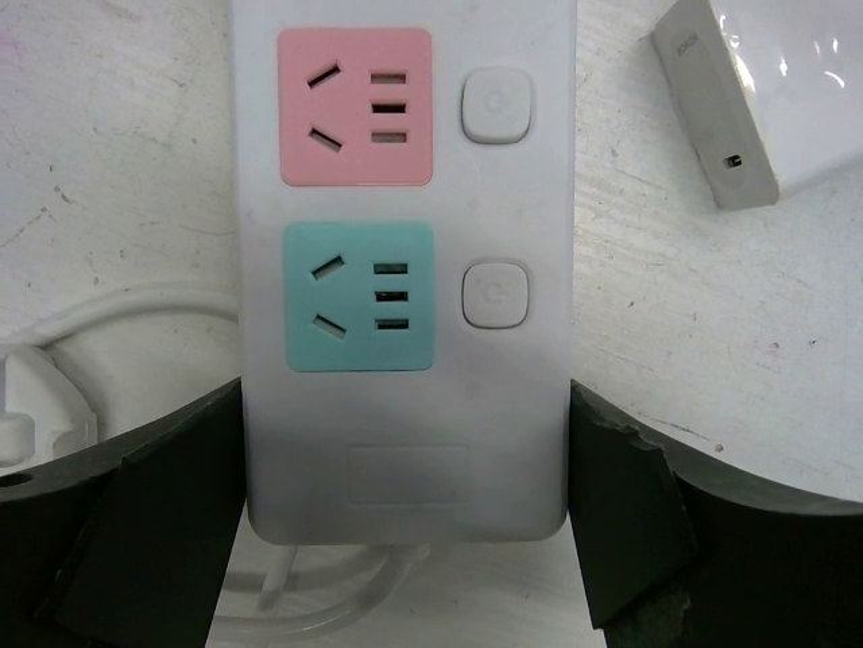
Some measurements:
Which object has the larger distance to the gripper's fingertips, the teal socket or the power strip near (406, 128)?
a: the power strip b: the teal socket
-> a
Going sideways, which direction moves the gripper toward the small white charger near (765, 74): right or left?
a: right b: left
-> a
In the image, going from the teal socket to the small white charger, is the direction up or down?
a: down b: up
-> b
